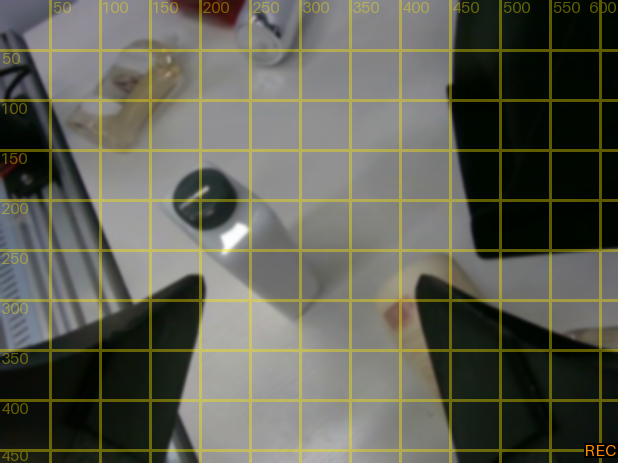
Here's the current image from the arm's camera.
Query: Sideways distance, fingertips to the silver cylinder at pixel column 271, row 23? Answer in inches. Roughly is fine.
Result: Left by 2 inches
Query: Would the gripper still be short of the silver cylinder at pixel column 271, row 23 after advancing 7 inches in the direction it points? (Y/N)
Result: Y
